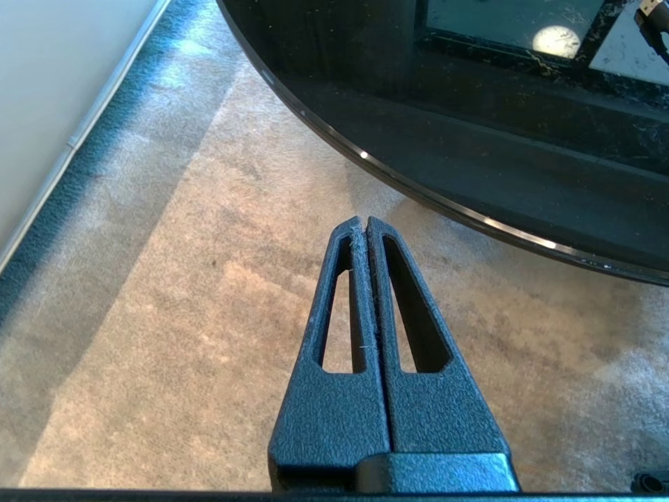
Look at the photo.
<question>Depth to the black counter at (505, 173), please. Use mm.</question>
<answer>294mm</answer>
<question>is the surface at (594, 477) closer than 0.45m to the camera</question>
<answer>no</answer>
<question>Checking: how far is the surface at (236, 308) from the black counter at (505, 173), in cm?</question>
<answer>54.0cm</answer>
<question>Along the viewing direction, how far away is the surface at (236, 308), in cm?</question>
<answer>73.5cm</answer>
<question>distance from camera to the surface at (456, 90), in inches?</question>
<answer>12.6in</answer>
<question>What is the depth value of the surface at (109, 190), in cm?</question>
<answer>84.4cm</answer>
